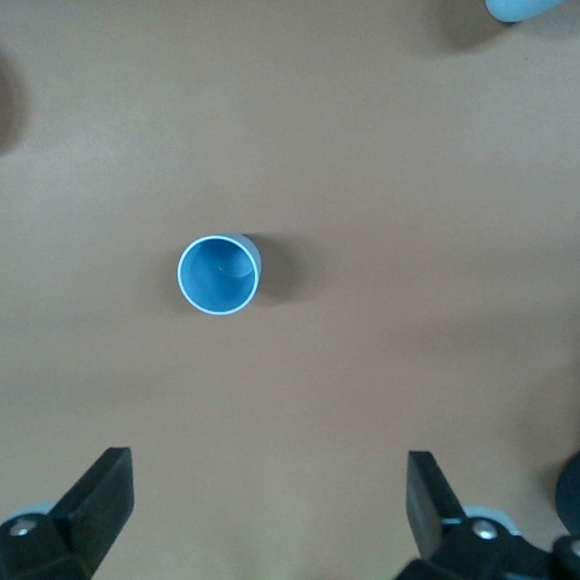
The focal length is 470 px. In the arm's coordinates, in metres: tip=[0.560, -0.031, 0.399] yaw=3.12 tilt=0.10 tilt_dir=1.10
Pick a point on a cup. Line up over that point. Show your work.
Cup: pixel (220, 266)
Spot straight below the gripper: (308, 271)
Gap right in the picture ≈ -0.104 m
Gap up in the picture ≈ 0.006 m
Picture right, in the arm's axes = (cos(yaw), sin(yaw)) = (cos(3.12), sin(3.12)) = (-1.000, 0.022)
Picture up, in the arm's axes = (-sin(yaw), cos(yaw)) = (-0.022, -1.000)
Move = gap right × picture right + gap up × picture up = -0.104 × (-1.000, 0.022) + 0.006 × (-0.022, -1.000) = (0.104, -0.008) m
Target = tip + move = (0.560, -0.031) + (0.104, -0.008) = (0.664, -0.039) m
Length of the move = √(0.104² + (-0.008)²) = 0.104 m
Lined up to begin with (within 0.02 m)? 0.104 ≥ 0.02, so no
